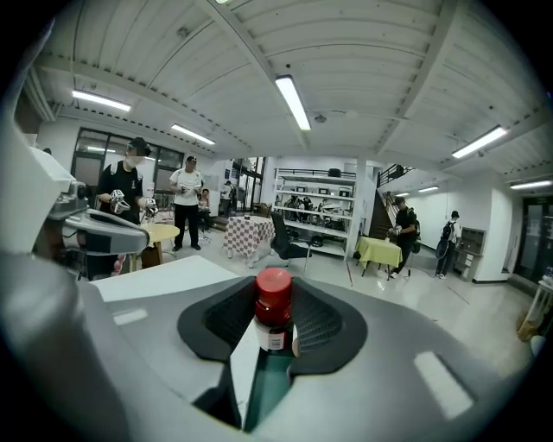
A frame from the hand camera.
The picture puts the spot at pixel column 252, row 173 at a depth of 5.7m.
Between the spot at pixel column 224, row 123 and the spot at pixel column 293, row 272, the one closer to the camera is the spot at pixel column 293, row 272.
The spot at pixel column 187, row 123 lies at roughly 2.5m from the camera.
